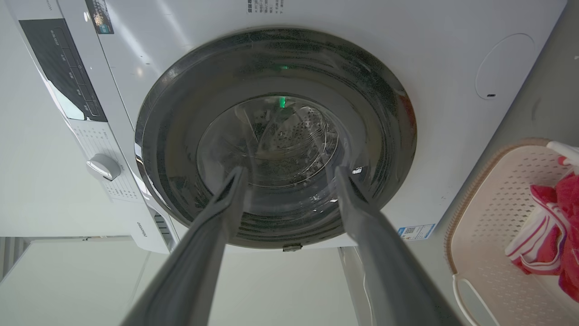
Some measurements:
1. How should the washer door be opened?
Pull gently from its edge
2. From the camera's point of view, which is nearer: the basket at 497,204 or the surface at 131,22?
surface at 131,22
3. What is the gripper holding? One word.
Nothing
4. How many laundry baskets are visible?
There is one laundry basket.
